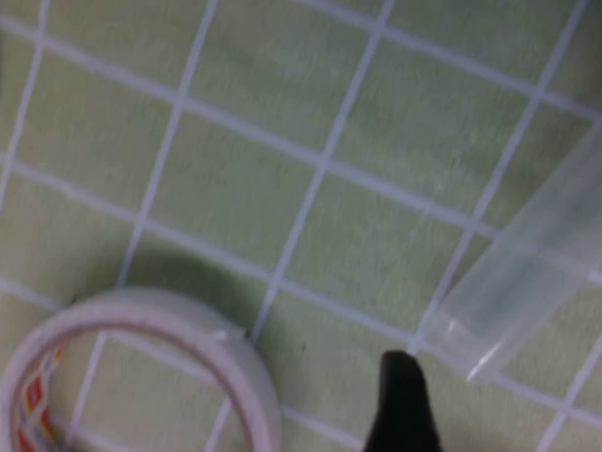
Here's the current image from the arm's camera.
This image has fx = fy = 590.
Operator: camera to the loose tube located at (539, 272) distance pls
Robot: 182 mm.
Operator: So how far is the spot at pixel (155, 10) from the loose tube located at (539, 272)?
Robot: 143 mm.
Operator: depth of the spot at pixel (202, 179)
Robot: 191 mm.
Operator: What's the distance from my viewpoint to the spot at pixel (212, 9)?
Robot: 181 mm.
Operator: what depth is the spot at pixel (432, 246) at
Robot: 185 mm.
Operator: please estimate depth for the spot at pixel (326, 429)
Robot: 200 mm.
Operator: For this image, determine the depth of the spot at pixel (127, 113).
Robot: 191 mm.
Operator: Where along the depth axis is the spot at pixel (354, 393), counting from the camera?
Robot: 196 mm.
